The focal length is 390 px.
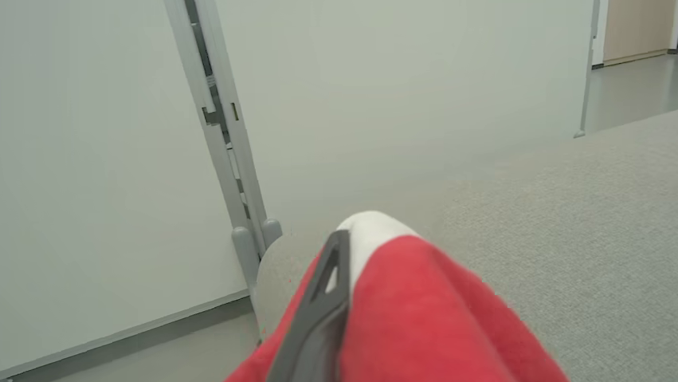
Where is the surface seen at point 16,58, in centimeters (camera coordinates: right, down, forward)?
(-53.0, -21.8, 63.6)

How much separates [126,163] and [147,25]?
252 mm

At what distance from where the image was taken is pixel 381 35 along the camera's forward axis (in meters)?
0.839

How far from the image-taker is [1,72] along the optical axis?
633 mm

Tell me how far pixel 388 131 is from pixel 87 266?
69.4 cm

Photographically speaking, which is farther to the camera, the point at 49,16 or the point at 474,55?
the point at 474,55

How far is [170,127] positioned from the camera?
2.462ft

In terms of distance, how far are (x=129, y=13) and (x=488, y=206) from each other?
0.665m

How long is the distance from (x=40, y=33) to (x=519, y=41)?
0.993 meters

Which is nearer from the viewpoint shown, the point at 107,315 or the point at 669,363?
the point at 669,363

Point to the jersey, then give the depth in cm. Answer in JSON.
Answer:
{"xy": [437, 372], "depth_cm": 5.9}

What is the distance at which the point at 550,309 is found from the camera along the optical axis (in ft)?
1.044

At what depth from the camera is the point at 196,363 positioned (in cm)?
80.4

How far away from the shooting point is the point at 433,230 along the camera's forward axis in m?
0.463

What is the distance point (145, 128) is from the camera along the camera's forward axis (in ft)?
2.415

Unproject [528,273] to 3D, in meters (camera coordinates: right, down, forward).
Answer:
(0.178, 0.078, 0.362)

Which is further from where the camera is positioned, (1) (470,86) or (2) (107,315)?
(1) (470,86)

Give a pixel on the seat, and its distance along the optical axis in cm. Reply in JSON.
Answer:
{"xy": [668, 243], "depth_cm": 36.9}

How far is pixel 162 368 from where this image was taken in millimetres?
803
